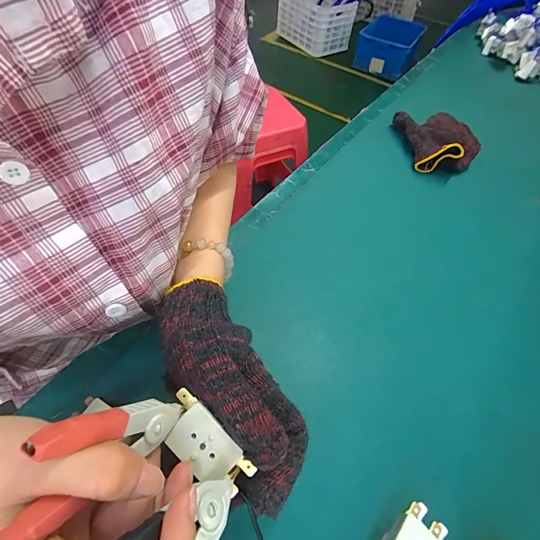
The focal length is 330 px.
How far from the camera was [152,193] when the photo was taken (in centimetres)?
19.0

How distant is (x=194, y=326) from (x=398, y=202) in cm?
75.3

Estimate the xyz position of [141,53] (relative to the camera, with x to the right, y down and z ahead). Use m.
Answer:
(-0.063, -0.106, 0.161)

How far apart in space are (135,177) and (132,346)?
20.0 cm

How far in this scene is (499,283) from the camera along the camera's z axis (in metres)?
0.583

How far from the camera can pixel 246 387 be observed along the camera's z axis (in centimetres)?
19.1

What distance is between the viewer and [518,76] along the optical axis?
747mm

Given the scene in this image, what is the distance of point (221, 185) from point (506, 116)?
82.5cm

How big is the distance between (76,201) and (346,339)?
0.707 m

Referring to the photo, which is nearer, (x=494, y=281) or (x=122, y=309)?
(x=122, y=309)

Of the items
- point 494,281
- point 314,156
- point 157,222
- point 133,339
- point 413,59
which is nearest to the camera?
point 157,222

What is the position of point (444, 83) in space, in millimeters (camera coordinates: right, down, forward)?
(482, -516, 906)

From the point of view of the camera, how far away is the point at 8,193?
165 millimetres

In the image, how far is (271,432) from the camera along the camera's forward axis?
177mm

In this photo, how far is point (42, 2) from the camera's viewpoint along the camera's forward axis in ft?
0.418

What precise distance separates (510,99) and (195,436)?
0.987m

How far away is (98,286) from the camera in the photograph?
0.647ft

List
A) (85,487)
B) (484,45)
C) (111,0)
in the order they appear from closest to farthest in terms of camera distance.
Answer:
(85,487)
(111,0)
(484,45)

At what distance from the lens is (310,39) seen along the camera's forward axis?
7.063 feet

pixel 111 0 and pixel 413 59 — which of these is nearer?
pixel 111 0

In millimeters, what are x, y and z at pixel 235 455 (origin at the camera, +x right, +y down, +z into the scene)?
(-19, 99, 175)

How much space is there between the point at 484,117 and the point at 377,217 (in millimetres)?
356
